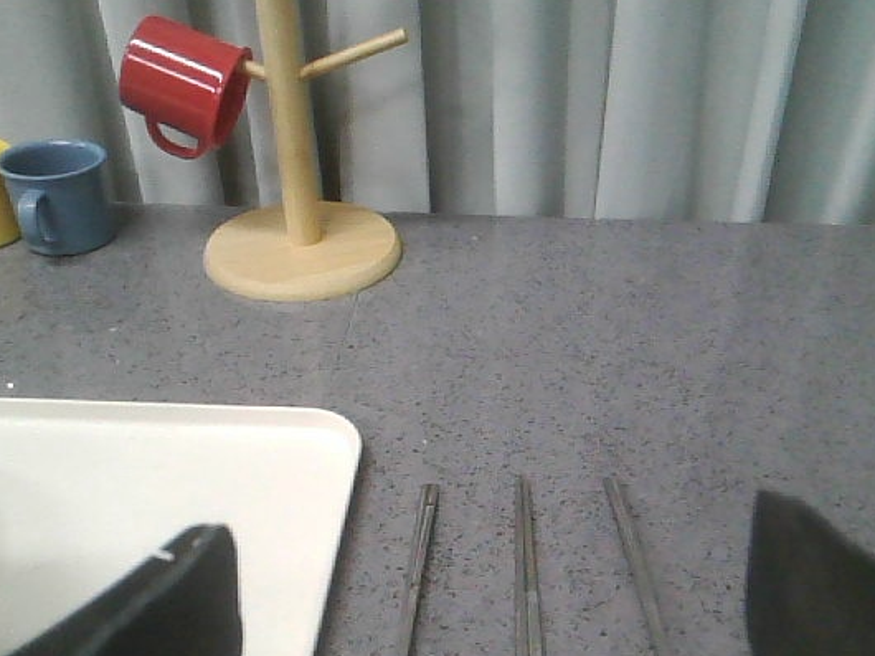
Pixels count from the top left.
depth from camera for the white plate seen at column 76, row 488
Reply in plain English.
Answer:
It's about 42.0 cm away.
L/R offset to the white plate from the tips? Reply in plain English.
Answer:
About 21.4 cm to the left, I think.
